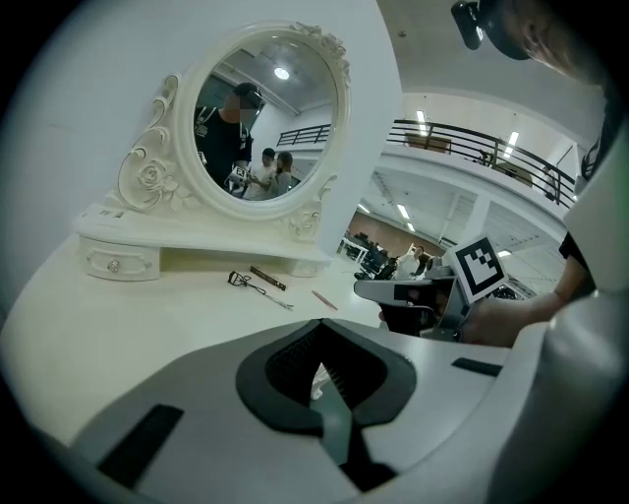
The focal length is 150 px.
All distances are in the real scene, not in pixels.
spatial distance point (x=226, y=335) to point (x=443, y=210): 179.6 inches
point (x=399, y=203) vs point (x=305, y=193) farther: point (x=399, y=203)
pixel of the curler: (x=236, y=280)
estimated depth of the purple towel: no purple towel in view
